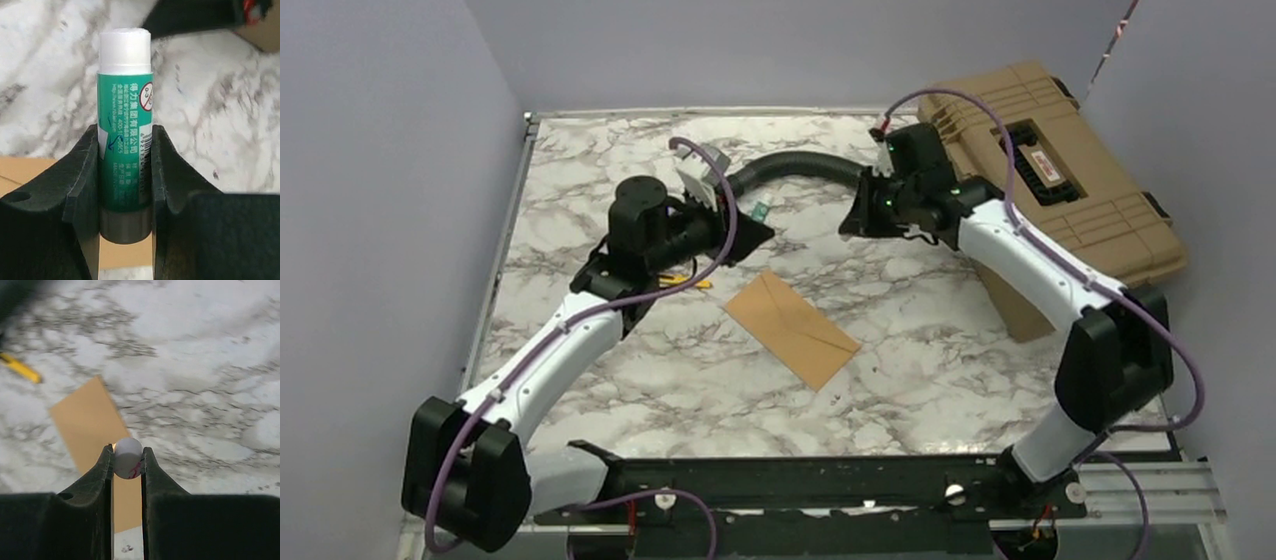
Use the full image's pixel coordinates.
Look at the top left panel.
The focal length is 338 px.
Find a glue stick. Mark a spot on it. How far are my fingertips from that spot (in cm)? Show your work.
Where the fingertips would meet: pixel (128, 133), depth ≈ 14.9 cm
Glue stick: pixel (122, 112), depth ≈ 11.0 cm
Ahead = object depth - fingertip depth = 11.0 - 14.9 = -3.9 cm
Right of the fingertips ≈ 0.0 cm
Down from the fingertips ≈ -1.2 cm
Straight-line distance = sqrt(ahead^2 + right^2 + down^2) = sqrt((-3.9)^2 + 0.0^2 + (-1.2)^2) = 4.1 cm
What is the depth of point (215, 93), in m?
0.491
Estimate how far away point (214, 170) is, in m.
0.433
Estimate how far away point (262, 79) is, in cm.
54.2
